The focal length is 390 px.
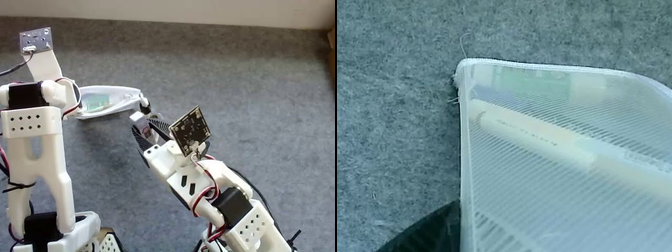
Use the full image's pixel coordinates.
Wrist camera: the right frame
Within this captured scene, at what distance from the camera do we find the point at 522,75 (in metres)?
0.25

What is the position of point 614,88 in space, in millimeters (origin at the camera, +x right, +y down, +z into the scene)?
(67, -23, 247)

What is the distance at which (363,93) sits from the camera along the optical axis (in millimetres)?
248

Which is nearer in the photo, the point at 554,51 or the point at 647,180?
the point at 647,180

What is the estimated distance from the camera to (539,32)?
0.841 ft

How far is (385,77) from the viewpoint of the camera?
249mm

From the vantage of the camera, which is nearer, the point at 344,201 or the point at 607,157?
the point at 607,157

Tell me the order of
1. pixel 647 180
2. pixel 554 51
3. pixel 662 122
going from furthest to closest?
pixel 554 51
pixel 662 122
pixel 647 180

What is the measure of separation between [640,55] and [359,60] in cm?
18.0

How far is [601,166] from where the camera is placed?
0.607 ft

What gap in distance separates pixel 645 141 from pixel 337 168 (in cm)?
18.9

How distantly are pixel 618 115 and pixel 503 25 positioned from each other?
0.09 m

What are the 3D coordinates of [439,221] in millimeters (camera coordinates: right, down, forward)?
(-21, 32, 126)

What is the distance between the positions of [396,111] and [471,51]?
2.43 inches

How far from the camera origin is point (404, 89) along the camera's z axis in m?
0.25

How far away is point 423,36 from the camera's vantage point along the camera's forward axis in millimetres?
251

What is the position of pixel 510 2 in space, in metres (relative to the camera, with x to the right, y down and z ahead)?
(0.004, -0.078, 0.255)

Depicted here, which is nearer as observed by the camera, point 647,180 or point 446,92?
point 647,180

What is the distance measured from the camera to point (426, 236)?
0.12 metres

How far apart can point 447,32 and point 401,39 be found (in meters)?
0.03

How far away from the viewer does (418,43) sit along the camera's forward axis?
0.823 feet

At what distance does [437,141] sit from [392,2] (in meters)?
0.09

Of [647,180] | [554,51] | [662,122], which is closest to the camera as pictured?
[647,180]
